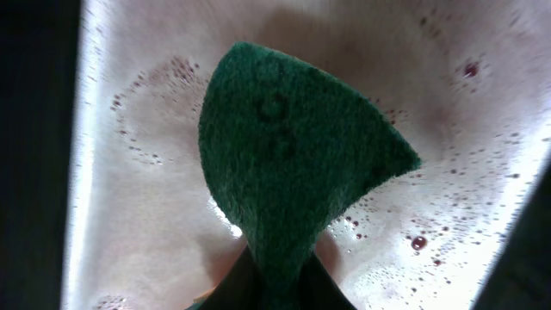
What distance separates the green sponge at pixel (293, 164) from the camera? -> From the lens, the green sponge at pixel (293, 164) is about 7.2 centimeters away.
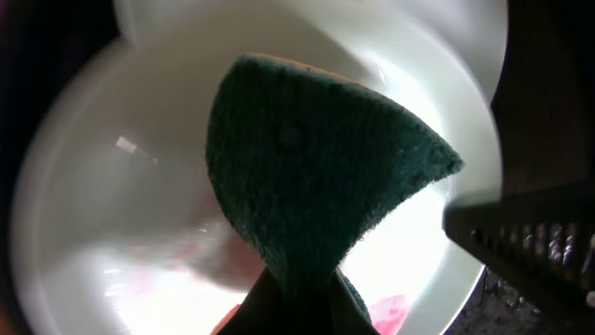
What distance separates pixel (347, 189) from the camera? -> From the lens, pixel (347, 189) is about 7.6 centimeters away.
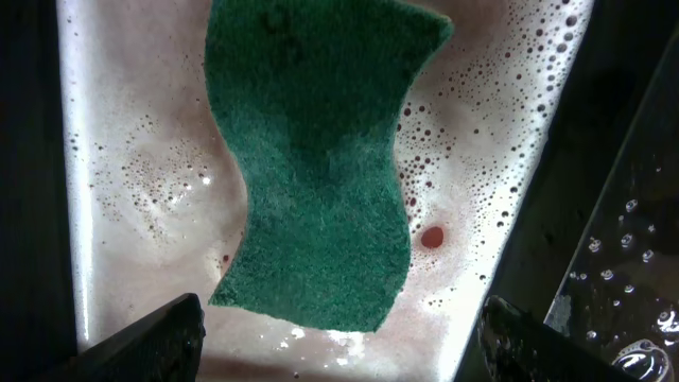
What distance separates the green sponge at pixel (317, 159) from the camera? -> From the lens, the green sponge at pixel (317, 159) is about 10.8 centimeters away.
